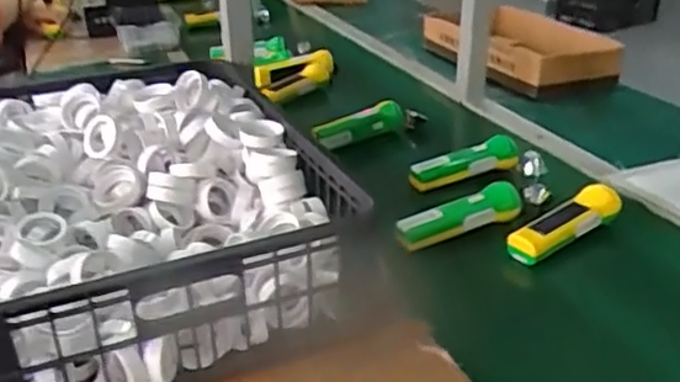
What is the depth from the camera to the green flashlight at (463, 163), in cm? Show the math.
Opposite edges: (408, 177), (518, 148)
True size across the view ≈ 16.7 cm
Apparent size = √((518 − 408)² + (177 − 148)²) = 114 px
Focal length ≈ 720 px
Distance = focal length × true size / apparent size = 720 × 16.7 / 114 = 105.5 cm
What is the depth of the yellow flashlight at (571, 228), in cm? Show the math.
Opposite edges: (511, 257), (616, 191)
True size across the view ≈ 15.1 cm
Apparent size = √((616 − 511)² + (257 − 191)²) = 124 px
Distance = focal length × true size / apparent size = 720 × 15.1 / 124 = 87.7 cm
